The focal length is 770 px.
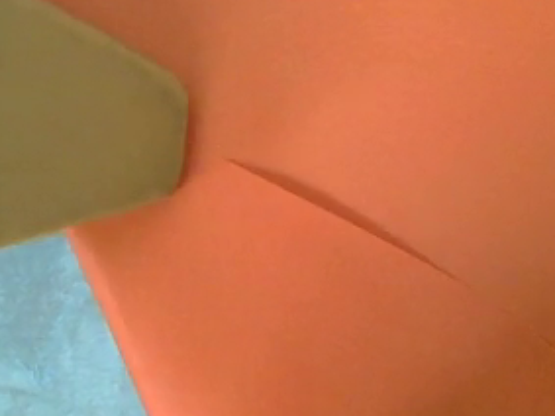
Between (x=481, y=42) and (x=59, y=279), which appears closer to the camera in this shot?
(x=481, y=42)

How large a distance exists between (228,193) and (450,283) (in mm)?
34

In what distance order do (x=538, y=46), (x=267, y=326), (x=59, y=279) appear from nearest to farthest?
(x=538, y=46) → (x=267, y=326) → (x=59, y=279)

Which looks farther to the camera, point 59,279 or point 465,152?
point 59,279

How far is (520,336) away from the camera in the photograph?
0.270 ft

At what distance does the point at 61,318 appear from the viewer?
0.153 meters

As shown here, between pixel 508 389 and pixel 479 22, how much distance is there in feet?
0.135

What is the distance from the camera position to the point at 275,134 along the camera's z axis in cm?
10.2

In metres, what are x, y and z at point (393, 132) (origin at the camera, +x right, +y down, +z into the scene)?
(0.014, -0.009, 0.092)

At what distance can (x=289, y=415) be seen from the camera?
10.2 centimetres

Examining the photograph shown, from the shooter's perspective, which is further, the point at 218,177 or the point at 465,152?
the point at 218,177

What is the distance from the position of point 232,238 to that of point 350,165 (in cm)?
2.0

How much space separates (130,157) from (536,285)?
5.0 centimetres

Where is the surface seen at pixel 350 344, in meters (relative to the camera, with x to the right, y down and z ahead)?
(0.009, 0.017, 0.096)

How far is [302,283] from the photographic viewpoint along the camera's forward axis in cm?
10.0

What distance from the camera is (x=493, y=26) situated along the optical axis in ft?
0.274

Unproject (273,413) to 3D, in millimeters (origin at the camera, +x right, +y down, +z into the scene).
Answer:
(0, 27, 104)

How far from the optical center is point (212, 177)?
10.6cm

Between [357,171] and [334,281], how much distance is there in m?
0.014

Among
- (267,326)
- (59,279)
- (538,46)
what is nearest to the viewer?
(538,46)

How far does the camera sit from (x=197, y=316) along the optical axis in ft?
0.361

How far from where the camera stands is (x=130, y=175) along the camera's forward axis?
0.097m

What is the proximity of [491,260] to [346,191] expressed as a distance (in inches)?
0.82
